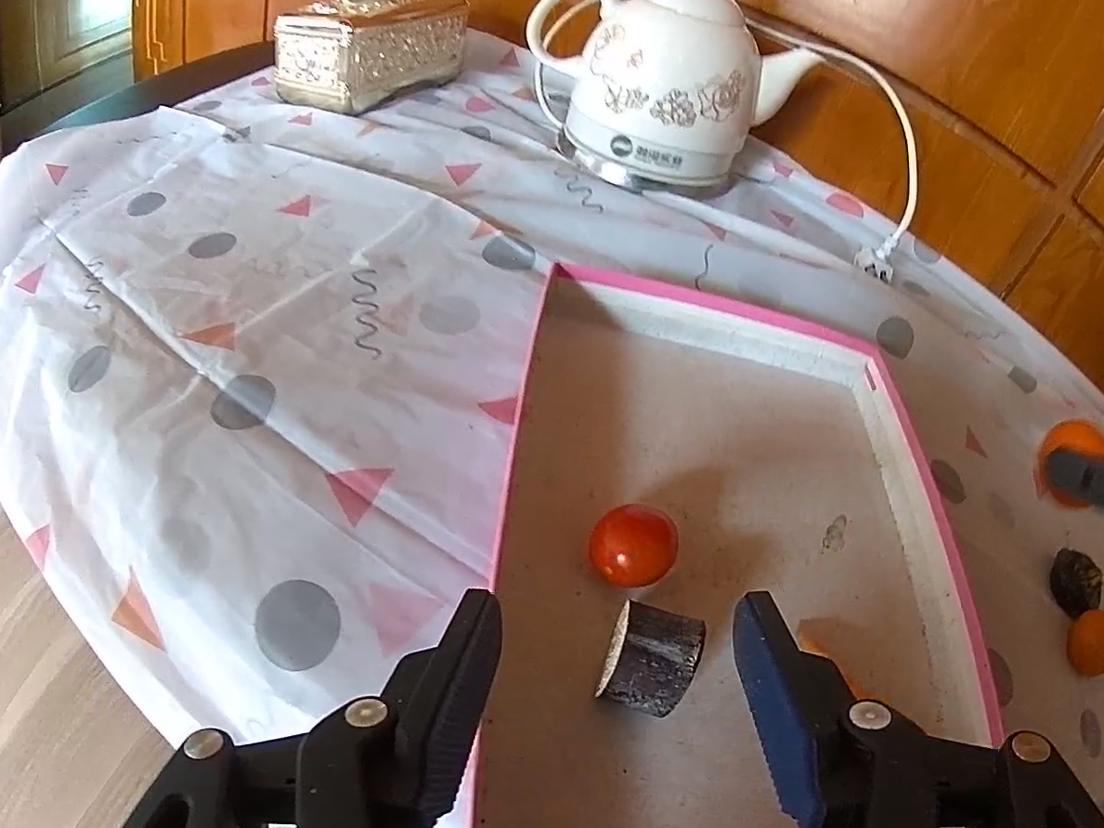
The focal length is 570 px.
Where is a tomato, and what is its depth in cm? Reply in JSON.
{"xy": [631, 545], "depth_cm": 18.3}
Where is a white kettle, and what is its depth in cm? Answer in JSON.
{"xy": [673, 84], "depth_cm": 34.6}
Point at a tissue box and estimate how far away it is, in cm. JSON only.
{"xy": [358, 50], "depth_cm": 35.8}
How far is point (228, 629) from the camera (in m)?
0.151
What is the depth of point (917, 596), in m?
0.227
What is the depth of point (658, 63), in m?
0.339
